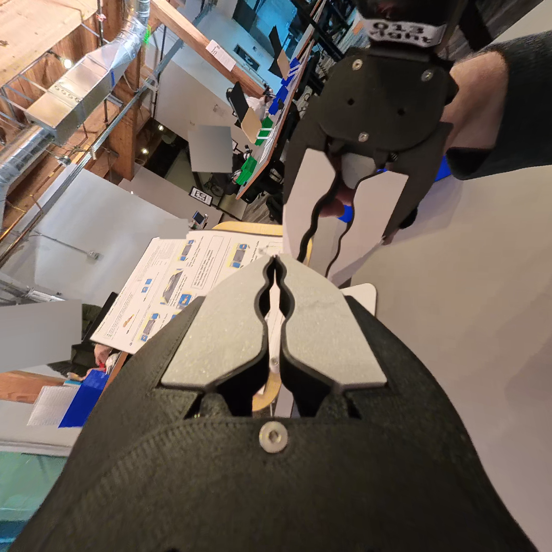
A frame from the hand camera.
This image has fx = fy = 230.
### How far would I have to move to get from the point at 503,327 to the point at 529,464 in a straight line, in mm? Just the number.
139

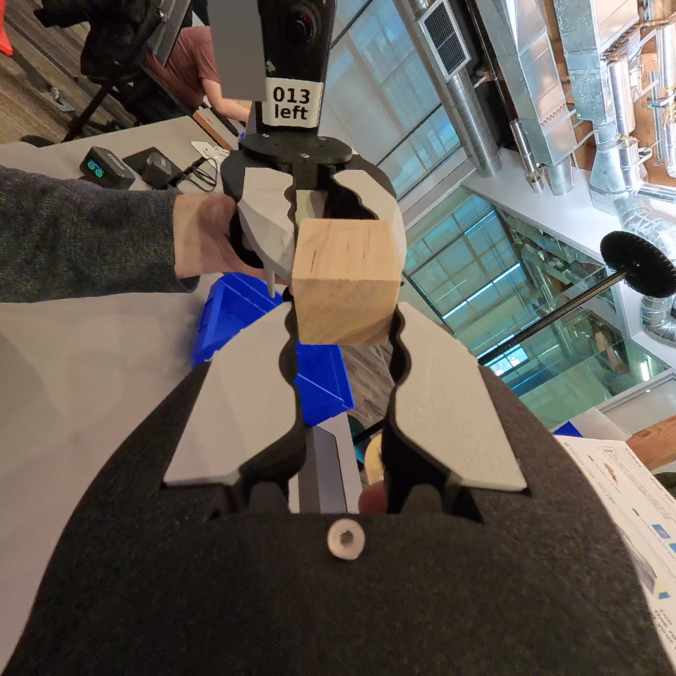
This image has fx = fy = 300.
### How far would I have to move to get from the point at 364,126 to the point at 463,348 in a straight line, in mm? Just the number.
5433

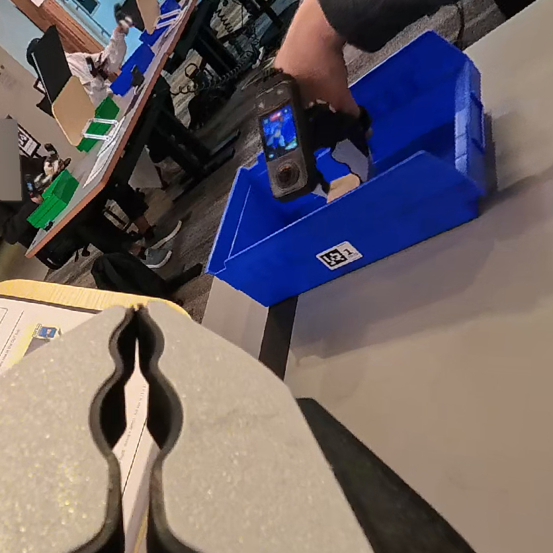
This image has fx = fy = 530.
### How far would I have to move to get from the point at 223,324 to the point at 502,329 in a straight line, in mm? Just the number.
392

